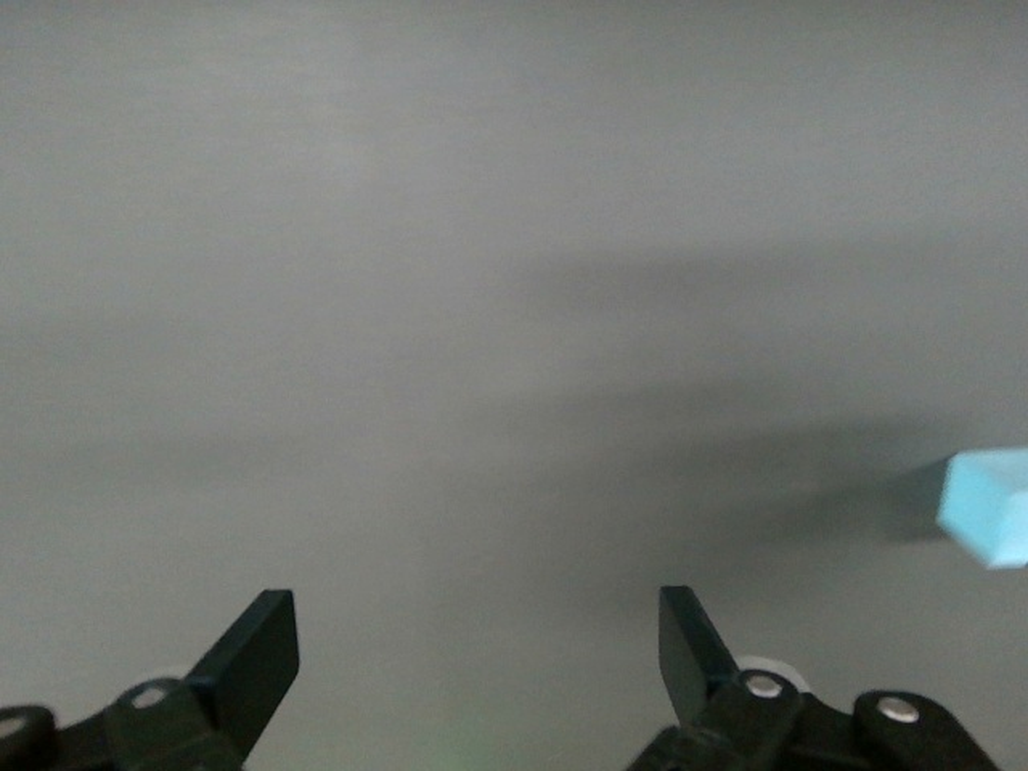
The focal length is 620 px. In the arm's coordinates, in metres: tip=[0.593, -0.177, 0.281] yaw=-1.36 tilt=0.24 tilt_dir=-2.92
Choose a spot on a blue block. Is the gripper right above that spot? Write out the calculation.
Blue block: pixel (983, 509)
Spot straight below the gripper: (501, 350)
Gap right in the image ≈ 0.339 m
Gap up in the image ≈ -0.117 m
Image right, in the arm's axes = (cos(yaw), sin(yaw)) = (cos(-1.36), sin(-1.36)) = (0.209, -0.978)
Image up, in the arm's axes = (-sin(yaw), cos(yaw)) = (0.978, 0.209)
Move = gap right × image right + gap up × image up = 0.339 × (0.209, -0.978) + (-0.117) × (0.978, 0.209) = (-0.044, -0.356) m
Target = tip + move = (0.593, -0.177) + (-0.044, -0.356) = (0.549, -0.533) m
Length of the move = √((-0.044)² + (-0.356)²) = 0.359 m
Lined up (within 0.02 m)? 0.359 ≥ 0.02, so no
